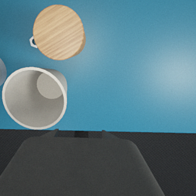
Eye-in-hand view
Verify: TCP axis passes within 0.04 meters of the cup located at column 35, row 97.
nope
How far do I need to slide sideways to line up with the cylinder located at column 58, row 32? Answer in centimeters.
2.1 to the left
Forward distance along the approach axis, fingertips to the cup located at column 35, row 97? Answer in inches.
3.0
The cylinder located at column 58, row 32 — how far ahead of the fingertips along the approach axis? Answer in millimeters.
7
